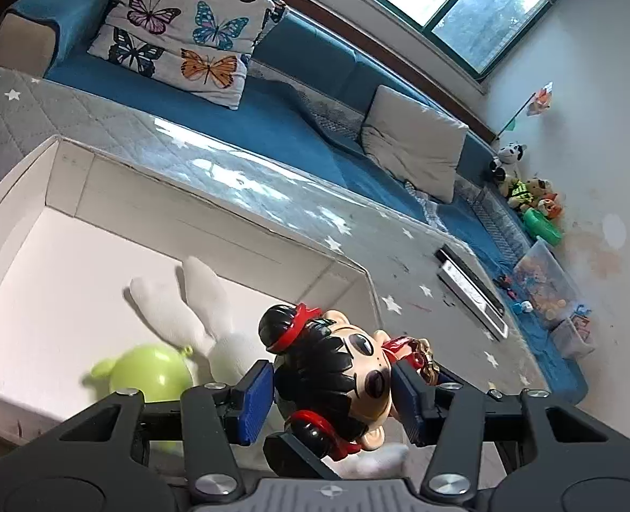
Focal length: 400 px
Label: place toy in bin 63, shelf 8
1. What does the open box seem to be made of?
White cardboard
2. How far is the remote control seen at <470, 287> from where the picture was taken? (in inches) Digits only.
24.1
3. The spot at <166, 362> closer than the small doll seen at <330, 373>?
no
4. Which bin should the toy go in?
Bin 63
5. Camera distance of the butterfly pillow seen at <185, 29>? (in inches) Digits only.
47.8
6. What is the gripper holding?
The gripper is holding a small doll-like figure with black hair and red bands.
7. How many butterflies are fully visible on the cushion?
There are four butterflies fully visible on the cushion.
